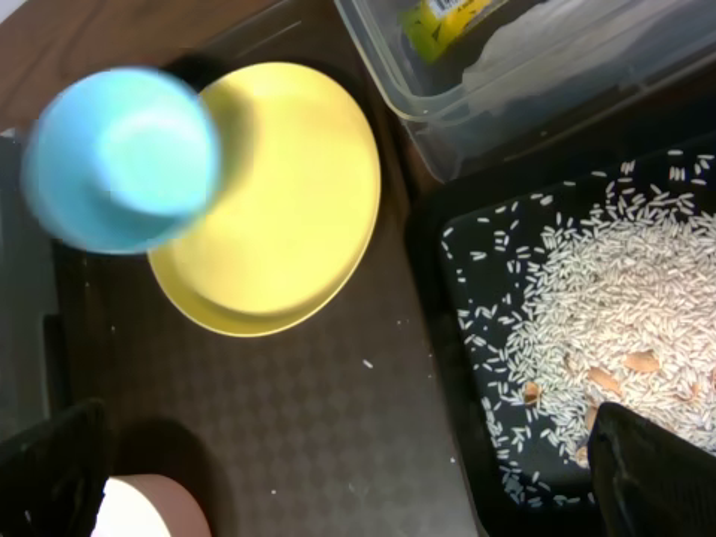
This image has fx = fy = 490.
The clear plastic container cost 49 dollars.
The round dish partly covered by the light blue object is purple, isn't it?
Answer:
Yellow.
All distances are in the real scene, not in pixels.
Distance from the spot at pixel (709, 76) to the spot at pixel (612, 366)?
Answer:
154 mm
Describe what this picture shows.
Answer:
A robot gripper's view of a dark surface with a yellow dish, a blurry light blue cup or bowl, a clear plastic container, and a tray scattered with rice-like grains.
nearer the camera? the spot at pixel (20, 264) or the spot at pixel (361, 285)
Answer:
the spot at pixel (361, 285)
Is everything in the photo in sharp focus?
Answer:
No, the light blue object at the upper left is blurry.
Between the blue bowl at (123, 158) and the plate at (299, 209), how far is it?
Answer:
144 mm
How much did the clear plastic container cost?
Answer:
49 dollars
